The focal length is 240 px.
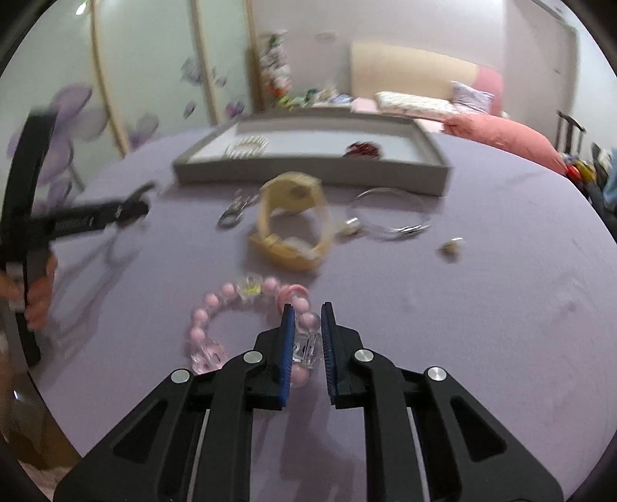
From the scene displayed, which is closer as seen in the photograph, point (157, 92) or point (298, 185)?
point (298, 185)

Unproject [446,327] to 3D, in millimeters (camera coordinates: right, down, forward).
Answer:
(86, 47, 126)

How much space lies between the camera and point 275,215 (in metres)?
0.21

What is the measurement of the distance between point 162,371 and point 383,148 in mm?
356

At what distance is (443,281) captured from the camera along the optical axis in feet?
0.49

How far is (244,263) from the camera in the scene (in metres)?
0.18

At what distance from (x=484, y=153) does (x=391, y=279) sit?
363 millimetres

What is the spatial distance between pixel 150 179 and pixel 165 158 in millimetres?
97

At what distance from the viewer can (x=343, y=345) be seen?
0.267ft

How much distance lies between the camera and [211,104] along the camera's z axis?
129.7cm

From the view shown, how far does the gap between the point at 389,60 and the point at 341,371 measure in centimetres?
229.4

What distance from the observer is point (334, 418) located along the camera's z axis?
0.10m

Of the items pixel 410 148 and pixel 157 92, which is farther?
pixel 157 92

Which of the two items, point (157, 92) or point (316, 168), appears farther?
point (157, 92)

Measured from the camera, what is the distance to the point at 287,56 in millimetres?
1648

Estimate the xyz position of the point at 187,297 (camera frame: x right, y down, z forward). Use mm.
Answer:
(-88, 33, 156)

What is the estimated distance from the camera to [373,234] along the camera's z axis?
18.7 centimetres

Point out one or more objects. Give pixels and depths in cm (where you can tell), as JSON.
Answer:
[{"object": "thin silver bangle", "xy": [389, 214]}, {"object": "loose pearl", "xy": [451, 245], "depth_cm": 16.4}]
